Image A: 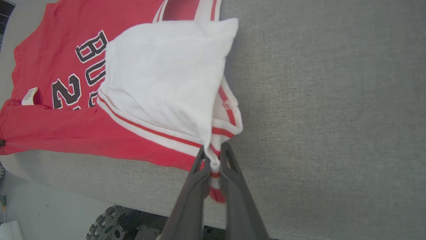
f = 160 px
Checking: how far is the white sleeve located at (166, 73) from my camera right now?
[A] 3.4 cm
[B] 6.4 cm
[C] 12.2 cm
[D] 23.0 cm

C

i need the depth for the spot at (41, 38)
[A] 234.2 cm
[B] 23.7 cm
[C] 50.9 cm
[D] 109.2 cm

B

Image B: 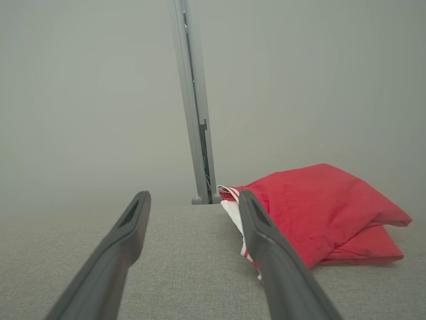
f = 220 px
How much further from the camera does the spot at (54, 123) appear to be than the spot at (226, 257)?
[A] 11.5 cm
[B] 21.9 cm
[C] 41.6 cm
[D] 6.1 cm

C

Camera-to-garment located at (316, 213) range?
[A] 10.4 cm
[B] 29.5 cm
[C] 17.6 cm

B

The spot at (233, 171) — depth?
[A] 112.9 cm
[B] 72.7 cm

B

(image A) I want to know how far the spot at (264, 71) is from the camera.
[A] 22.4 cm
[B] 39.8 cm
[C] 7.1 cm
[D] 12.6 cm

D

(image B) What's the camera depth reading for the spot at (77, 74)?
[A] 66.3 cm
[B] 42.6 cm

A

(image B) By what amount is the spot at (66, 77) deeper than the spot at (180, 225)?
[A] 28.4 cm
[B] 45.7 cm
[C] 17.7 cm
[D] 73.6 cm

A

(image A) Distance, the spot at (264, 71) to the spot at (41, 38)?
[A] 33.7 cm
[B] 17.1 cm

A

